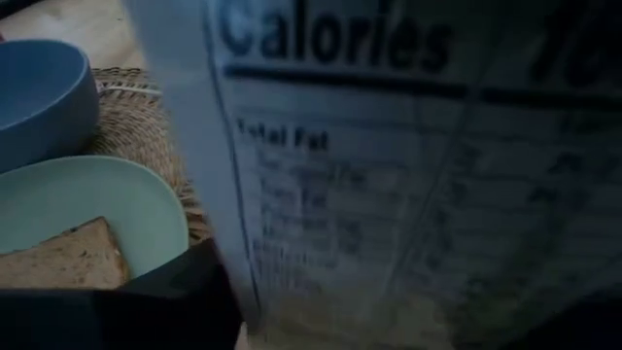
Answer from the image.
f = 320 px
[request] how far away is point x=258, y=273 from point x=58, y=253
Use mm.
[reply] About 226mm apart.
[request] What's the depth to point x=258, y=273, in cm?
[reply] Depth: 7.0cm.
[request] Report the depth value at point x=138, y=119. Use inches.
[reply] About 13.5in.
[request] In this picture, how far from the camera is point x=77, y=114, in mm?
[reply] Somewhere near 258mm.
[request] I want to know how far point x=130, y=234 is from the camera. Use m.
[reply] It's roughly 0.235m from the lens.
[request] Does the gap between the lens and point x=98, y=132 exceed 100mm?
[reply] Yes
